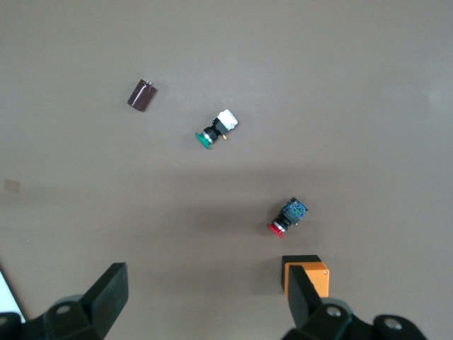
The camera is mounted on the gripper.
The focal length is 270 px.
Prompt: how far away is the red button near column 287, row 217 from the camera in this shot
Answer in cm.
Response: 52.9

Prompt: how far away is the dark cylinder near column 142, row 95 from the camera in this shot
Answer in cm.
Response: 49.3

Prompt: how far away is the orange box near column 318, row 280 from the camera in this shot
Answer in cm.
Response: 51.2

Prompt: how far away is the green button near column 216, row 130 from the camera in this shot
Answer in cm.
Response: 50.5

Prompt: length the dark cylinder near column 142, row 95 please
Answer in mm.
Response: 54

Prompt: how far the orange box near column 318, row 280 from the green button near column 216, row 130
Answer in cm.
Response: 33.9

